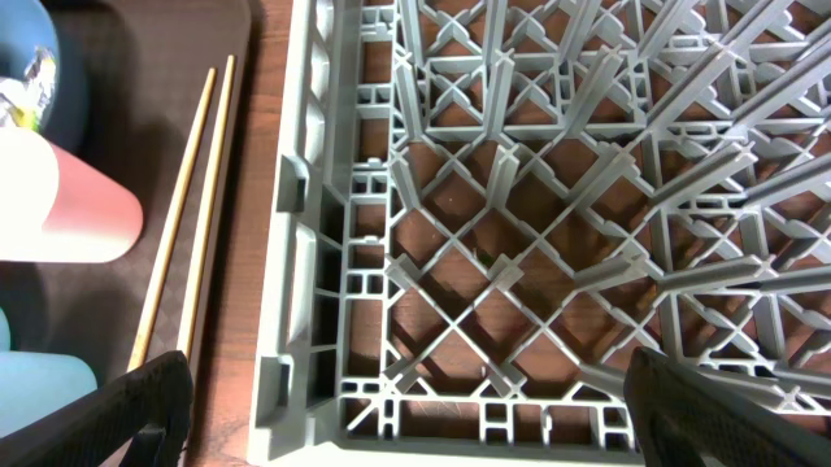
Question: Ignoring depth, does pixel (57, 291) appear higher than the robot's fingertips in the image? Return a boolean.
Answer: true

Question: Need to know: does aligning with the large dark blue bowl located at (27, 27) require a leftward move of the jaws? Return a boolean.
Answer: true

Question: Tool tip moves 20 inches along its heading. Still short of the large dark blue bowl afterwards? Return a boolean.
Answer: false

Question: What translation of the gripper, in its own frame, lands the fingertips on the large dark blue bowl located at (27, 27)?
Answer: left: 12.4 inches; up: 3.2 inches; forward: 12.0 inches

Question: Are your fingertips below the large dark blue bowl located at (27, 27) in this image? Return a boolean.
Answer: true

